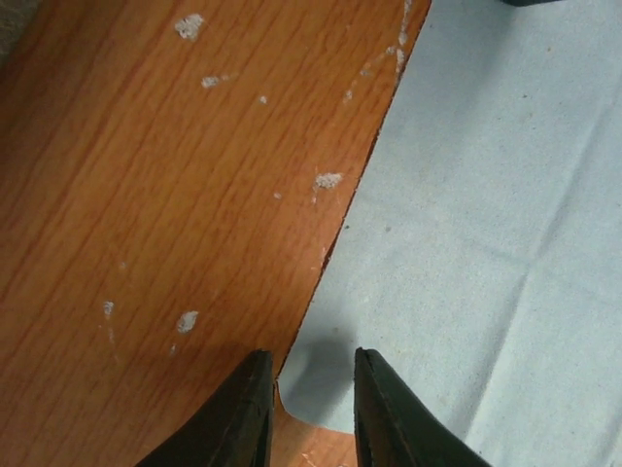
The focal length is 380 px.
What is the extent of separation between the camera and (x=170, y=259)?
90 millimetres

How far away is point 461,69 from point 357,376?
0.265 ft

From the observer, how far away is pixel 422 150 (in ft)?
0.317

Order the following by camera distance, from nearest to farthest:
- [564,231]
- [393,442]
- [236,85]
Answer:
[393,442]
[236,85]
[564,231]

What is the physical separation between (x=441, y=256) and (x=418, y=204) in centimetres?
1.6

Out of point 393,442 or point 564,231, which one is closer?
point 393,442

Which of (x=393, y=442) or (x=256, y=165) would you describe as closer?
(x=393, y=442)

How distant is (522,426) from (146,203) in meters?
0.124

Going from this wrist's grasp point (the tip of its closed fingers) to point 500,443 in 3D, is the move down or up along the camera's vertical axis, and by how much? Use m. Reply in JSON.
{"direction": "down", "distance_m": 0.028}

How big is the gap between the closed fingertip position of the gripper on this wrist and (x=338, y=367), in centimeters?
0.9

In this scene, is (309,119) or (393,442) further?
(309,119)

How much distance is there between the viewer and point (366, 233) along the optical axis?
97mm

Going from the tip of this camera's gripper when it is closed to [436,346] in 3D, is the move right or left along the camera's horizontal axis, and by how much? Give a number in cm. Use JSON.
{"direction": "right", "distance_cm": 3.4}

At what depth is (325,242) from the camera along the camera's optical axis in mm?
96

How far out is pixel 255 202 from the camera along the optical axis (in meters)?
0.091

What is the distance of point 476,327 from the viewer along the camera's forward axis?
107 mm

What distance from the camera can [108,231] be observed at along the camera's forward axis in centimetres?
8.6

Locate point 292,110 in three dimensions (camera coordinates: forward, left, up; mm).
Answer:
(90, 4, 29)

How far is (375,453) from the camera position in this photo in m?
0.079

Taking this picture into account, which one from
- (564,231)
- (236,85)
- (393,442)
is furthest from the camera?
(564,231)

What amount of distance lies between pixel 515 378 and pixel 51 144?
0.136 meters

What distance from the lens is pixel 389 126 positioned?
94mm

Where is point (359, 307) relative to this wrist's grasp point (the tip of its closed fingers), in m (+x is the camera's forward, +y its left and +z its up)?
(0.005, -0.012, 0.016)

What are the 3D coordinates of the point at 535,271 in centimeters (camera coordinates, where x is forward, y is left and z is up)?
(10.7, -6.5, -1.1)

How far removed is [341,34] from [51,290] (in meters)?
0.089

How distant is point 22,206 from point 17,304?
22mm

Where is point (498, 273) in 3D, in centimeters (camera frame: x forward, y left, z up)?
(10.5, -5.3, -1.1)
